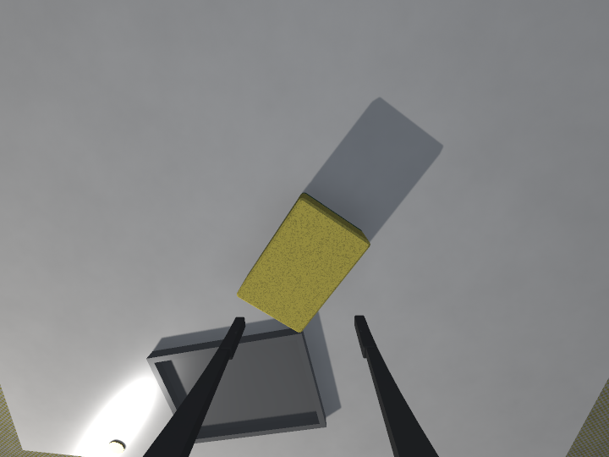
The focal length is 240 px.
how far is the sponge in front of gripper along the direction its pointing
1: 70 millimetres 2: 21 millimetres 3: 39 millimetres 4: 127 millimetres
1: 70 millimetres

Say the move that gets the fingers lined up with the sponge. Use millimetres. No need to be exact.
Right by 0 millimetres, then up by 8 millimetres.

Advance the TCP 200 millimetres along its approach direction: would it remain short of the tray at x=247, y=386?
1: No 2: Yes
1: No

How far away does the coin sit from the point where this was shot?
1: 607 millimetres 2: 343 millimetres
2: 343 millimetres

